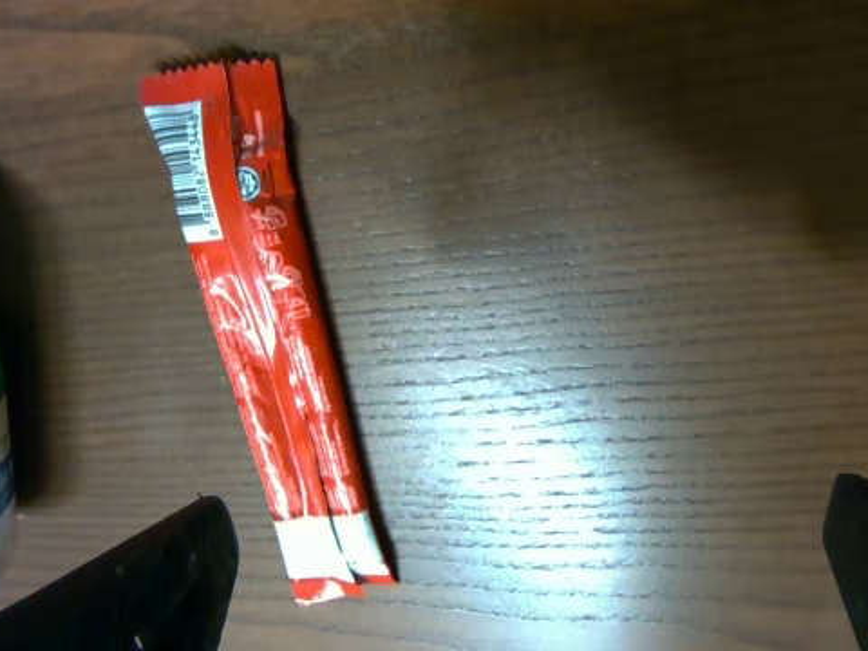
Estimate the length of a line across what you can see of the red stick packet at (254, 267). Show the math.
Real size: about 15.2 cm
Opposite edges: (204, 65), (336, 595)
Size in the image = sqrt((336 - 204)^2 + (595 - 65)^2) = 546 px
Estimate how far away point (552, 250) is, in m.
0.146
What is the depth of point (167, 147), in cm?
13.7
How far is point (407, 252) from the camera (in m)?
0.151
